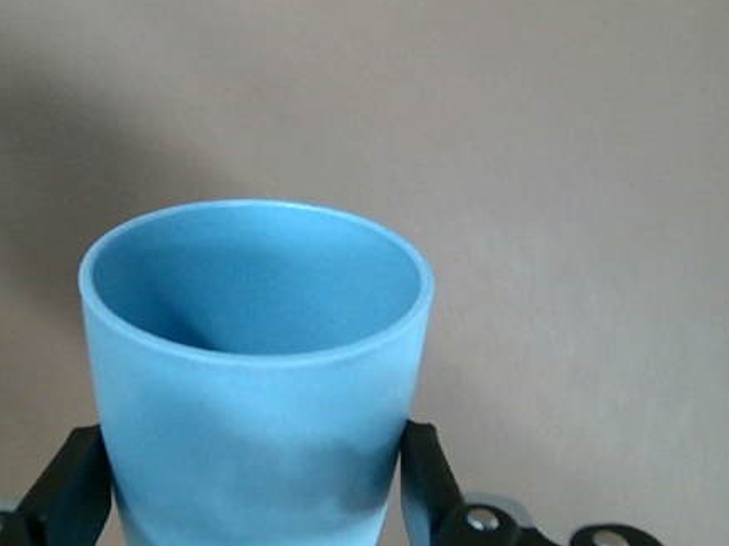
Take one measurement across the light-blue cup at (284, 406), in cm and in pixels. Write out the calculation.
True size ≈ 6.8 cm
Endpoints: (98, 406), (409, 406)
Size in pixels = 409 − 98 = 311 px
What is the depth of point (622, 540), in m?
0.100
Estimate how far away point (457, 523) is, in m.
0.109
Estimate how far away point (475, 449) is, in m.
0.341
